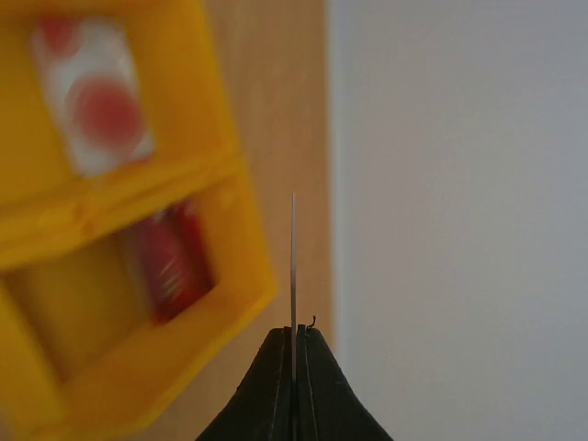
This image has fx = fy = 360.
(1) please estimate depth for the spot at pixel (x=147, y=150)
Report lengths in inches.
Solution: ~10 in
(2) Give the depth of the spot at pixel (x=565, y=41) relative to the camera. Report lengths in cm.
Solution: ~41 cm
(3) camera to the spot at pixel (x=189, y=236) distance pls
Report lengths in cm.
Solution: ~29 cm
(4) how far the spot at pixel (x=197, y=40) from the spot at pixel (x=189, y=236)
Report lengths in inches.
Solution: ~6 in
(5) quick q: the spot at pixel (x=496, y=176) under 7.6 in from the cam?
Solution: no
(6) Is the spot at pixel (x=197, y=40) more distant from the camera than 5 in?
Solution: yes
